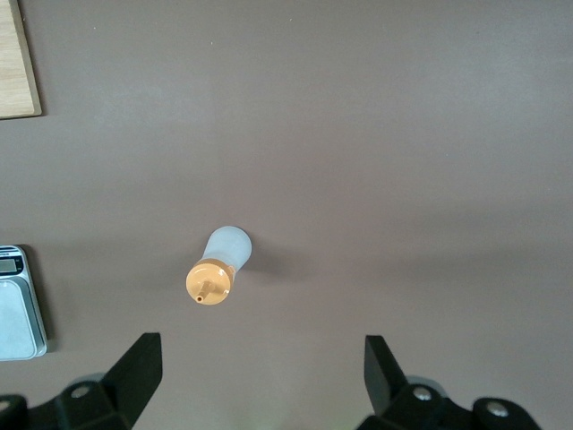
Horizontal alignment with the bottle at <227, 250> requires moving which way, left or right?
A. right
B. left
B
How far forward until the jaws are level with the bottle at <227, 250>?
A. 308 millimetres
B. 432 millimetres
A
